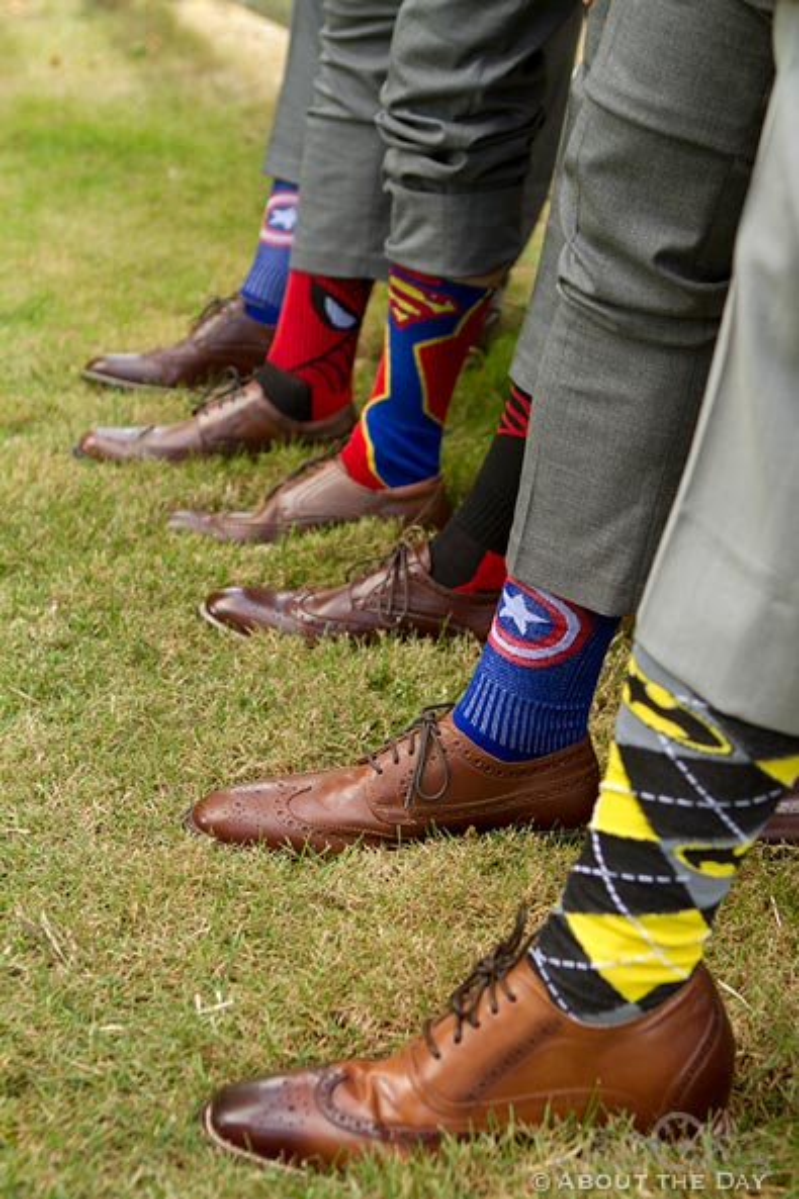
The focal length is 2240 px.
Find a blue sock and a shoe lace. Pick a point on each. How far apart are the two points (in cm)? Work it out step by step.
Blue sock: pixel (535, 676), depth ≈ 141.0 cm
Shoe lace: pixel (484, 983), depth ≈ 122.0 cm
Offset in the image plane ≈ 16.5 cm
Depth offset = 141.0 - 122.0 = 19.0 cm
Distance = √(offset in the image plane² + depth offset²) = √(16.5² + 19.0²) = 25.2 cm
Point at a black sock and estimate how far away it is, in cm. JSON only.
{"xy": [486, 510], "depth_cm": 164.1}
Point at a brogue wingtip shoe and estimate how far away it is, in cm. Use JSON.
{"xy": [492, 1074], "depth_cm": 119.9}
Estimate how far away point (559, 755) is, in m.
1.470
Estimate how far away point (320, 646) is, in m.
1.723
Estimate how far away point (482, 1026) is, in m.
1.203
